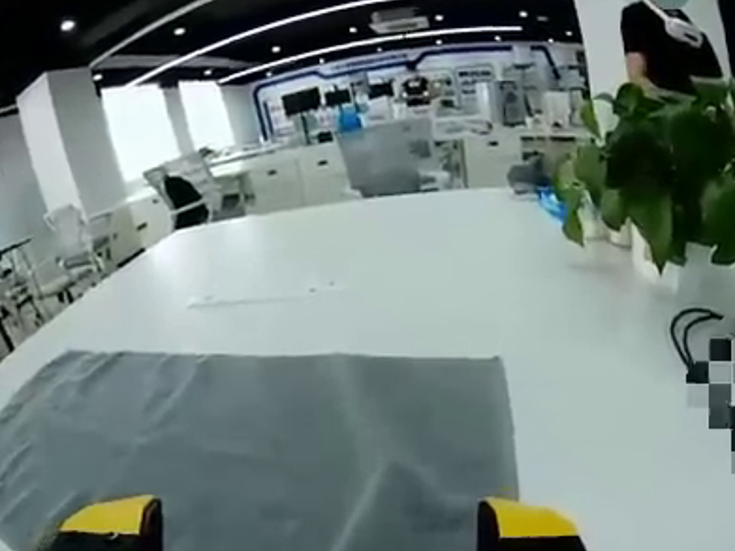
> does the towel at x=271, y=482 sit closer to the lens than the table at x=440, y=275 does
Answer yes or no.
Yes
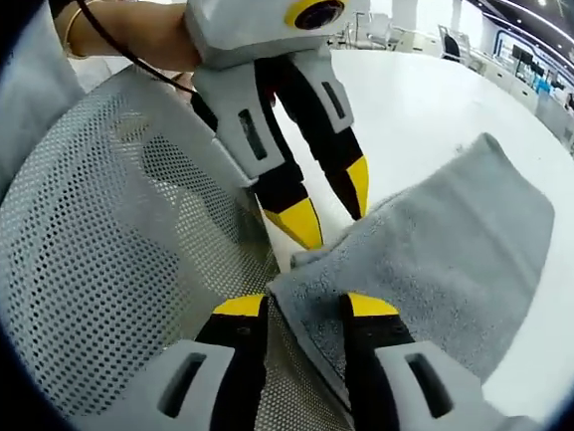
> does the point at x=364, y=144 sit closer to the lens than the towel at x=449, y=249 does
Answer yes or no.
No
